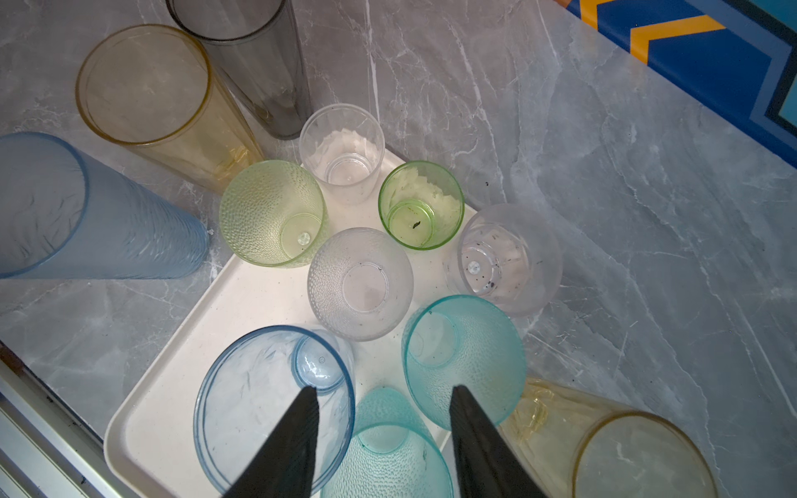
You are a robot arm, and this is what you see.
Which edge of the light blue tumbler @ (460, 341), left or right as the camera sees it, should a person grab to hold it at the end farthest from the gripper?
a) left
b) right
b) right
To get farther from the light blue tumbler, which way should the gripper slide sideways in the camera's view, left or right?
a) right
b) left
b) left
